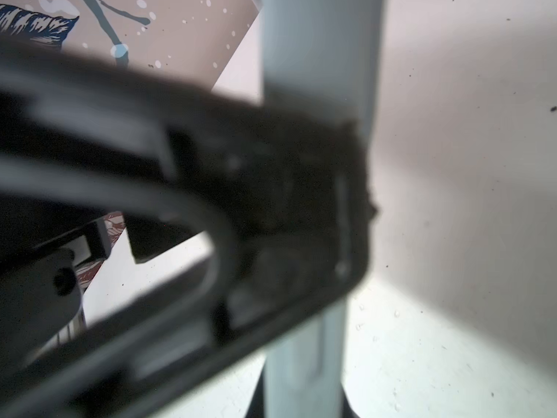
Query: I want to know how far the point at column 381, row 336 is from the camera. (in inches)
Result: 7
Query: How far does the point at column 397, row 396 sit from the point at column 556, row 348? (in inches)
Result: 4
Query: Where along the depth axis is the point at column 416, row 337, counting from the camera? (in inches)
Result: 7
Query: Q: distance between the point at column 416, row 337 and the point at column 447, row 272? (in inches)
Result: 2
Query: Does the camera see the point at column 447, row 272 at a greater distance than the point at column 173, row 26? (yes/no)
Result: No
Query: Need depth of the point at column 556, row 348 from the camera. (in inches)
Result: 5
